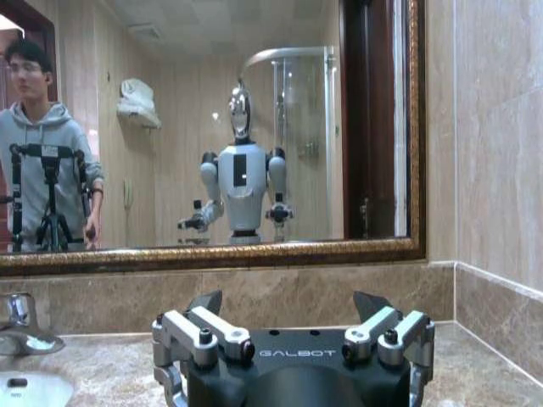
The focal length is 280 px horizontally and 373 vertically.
From where the camera stands, is the spot at (483, 150) or the spot at (446, 44) closer?
=> The spot at (483, 150).
How far back from the lens is the spot at (381, 255)? In centimetres, please. No need to be exact.
=> About 75 cm.
Tell me how far into the scene the spot at (32, 304) sits, measured from the camera. In centimetres, please. No need to be exact.
=> About 70 cm.
How far does the camera sit from the spot at (209, 262)? In centimetres, please. No need to be exact.
=> About 75 cm.
What's the camera depth reading for the spot at (489, 183)? In centimetres, please. No need to be exact.
=> About 64 cm.
depth from camera for the spot at (117, 359)
In centimetres, please. No need to be exact.
=> About 65 cm.
